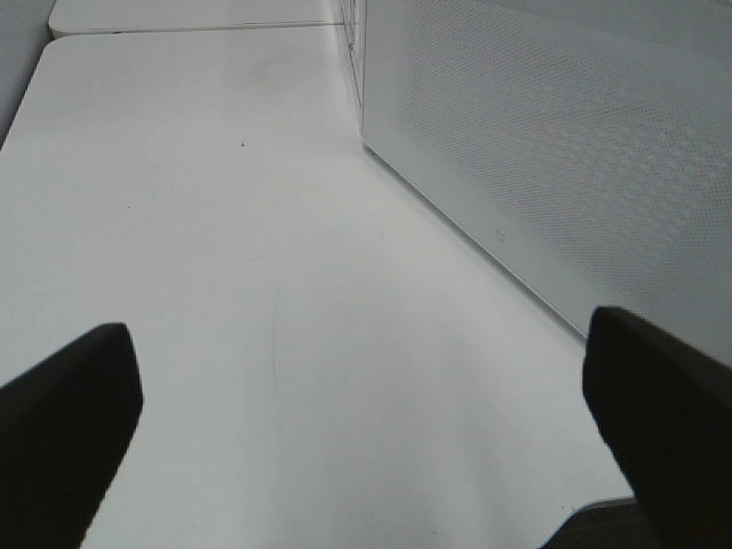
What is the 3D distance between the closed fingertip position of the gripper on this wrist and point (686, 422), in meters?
0.060

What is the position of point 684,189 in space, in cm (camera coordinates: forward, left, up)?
(28.6, -16.1, 3.0)

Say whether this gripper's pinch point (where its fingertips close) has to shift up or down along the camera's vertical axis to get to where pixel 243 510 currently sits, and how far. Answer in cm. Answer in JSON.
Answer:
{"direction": "down", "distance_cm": 11.9}

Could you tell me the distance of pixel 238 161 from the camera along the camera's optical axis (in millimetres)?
530

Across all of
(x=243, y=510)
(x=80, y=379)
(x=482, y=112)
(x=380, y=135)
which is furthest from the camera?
(x=380, y=135)

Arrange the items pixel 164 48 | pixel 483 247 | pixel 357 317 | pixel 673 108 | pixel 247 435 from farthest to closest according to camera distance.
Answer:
pixel 164 48 → pixel 483 247 → pixel 357 317 → pixel 247 435 → pixel 673 108

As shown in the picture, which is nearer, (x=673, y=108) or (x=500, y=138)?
(x=673, y=108)

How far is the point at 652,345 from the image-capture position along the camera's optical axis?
0.329ft

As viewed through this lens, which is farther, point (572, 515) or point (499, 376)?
point (499, 376)

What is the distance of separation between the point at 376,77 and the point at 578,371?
27.9cm

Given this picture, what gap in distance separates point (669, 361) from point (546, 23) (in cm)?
26.4

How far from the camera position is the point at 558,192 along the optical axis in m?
0.358

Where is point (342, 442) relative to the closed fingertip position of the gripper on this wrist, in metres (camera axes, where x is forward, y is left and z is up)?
(0.235, 0.013, -0.089)

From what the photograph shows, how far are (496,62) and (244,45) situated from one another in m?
0.402

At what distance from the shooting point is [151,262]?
450mm

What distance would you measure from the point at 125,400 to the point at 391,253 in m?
0.352

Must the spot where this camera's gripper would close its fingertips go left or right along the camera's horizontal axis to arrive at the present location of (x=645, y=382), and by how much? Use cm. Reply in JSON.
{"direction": "right", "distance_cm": 5.0}

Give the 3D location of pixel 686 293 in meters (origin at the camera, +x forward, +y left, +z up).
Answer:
(0.311, -0.176, -0.024)

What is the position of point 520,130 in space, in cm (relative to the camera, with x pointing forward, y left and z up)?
(36.3, -10.0, 7.6)

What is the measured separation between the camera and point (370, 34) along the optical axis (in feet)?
1.498

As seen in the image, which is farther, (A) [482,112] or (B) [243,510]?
(A) [482,112]

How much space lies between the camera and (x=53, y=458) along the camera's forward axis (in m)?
0.091

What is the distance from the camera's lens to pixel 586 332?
0.400 m

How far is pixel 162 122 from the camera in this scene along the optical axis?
0.567 metres

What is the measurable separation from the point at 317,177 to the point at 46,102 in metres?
0.306

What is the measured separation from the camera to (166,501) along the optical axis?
0.331 m
